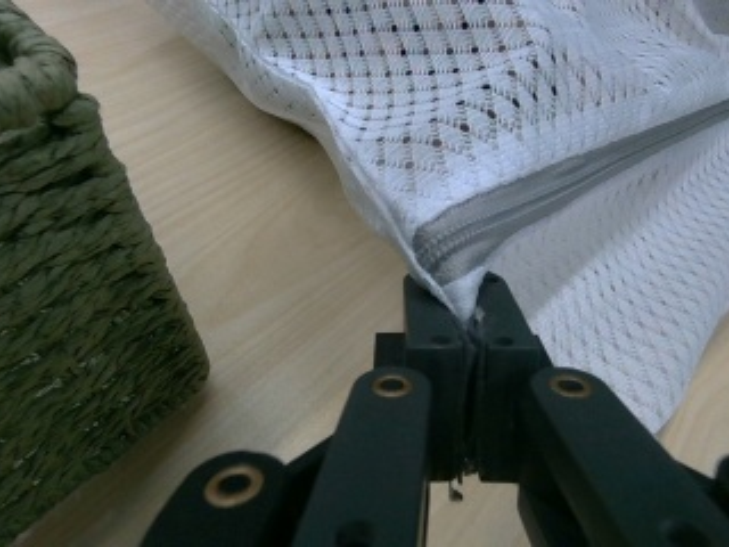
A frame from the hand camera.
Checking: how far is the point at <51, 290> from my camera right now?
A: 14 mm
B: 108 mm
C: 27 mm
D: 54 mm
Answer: B
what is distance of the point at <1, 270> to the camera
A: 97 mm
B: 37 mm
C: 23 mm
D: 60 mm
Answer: A
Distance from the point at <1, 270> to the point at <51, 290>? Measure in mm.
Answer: 13 mm
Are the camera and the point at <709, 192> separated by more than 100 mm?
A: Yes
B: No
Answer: A
